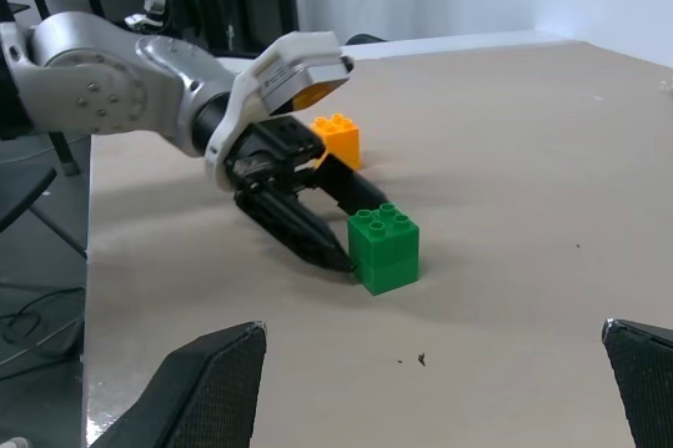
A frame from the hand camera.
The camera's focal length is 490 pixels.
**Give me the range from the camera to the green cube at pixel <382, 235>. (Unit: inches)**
10.6

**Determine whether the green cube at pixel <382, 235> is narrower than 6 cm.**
yes

